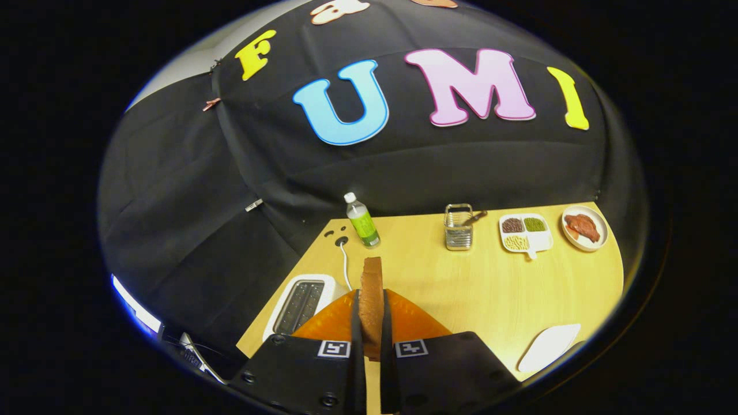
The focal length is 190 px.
- What's the depth of the spot at (461, 288) in this frame? In meters, please.
= 0.371
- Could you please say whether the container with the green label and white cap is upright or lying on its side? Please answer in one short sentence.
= It is standing upright.
- I'd like to know which is nearer the camera: the spot at pixel (252, 161) or the spot at pixel (407, 138).
= spot at pixel (407, 138)
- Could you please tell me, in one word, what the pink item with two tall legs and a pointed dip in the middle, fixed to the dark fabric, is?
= Letter
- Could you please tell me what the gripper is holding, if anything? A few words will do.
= A brown, bread-like piece
- camera to the spot at pixel (408, 350) distance pls
In meters, please.
= 0.061
- What's the straight distance from the spot at pixel (527, 237) over to the spot at (461, 288)? In meters, please.
= 0.247
